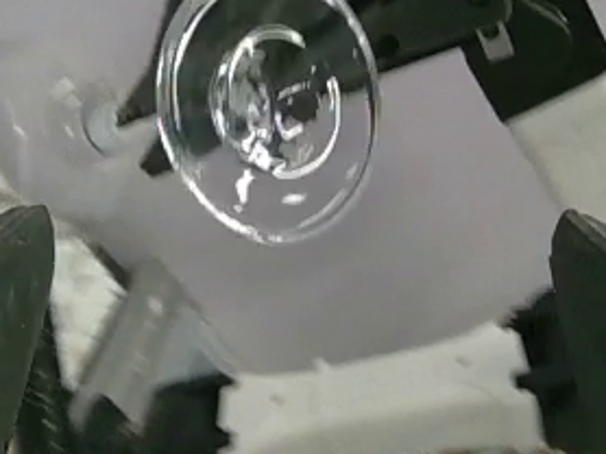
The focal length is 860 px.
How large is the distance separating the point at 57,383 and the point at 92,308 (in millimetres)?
137

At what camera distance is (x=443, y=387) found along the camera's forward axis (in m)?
0.525

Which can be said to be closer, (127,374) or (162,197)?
(127,374)

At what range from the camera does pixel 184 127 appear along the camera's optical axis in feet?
0.641

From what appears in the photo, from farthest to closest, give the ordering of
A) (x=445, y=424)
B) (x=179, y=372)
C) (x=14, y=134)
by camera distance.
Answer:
(x=179, y=372)
(x=14, y=134)
(x=445, y=424)

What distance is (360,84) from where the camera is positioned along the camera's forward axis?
8.73 inches

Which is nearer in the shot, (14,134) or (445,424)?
(445,424)

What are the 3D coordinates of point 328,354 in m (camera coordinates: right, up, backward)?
(0.026, -0.131, -0.916)

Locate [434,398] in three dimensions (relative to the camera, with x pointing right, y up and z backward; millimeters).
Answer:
(79, -100, -523)

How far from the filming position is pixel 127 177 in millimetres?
816

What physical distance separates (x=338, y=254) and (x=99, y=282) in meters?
0.229

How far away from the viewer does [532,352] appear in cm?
52.2

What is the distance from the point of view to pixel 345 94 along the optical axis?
0.219 m

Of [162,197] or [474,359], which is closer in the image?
[474,359]

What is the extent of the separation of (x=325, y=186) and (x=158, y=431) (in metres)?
0.394

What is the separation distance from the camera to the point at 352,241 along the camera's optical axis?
0.836 metres

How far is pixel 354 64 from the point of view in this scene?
220mm

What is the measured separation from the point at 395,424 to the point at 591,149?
0.229 metres

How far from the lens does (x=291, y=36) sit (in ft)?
0.693

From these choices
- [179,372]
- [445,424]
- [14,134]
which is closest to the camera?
[445,424]

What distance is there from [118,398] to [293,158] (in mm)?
558

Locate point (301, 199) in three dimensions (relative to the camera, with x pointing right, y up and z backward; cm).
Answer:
(0.0, 0.7, -21.4)

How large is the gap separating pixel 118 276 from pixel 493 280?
36.2cm
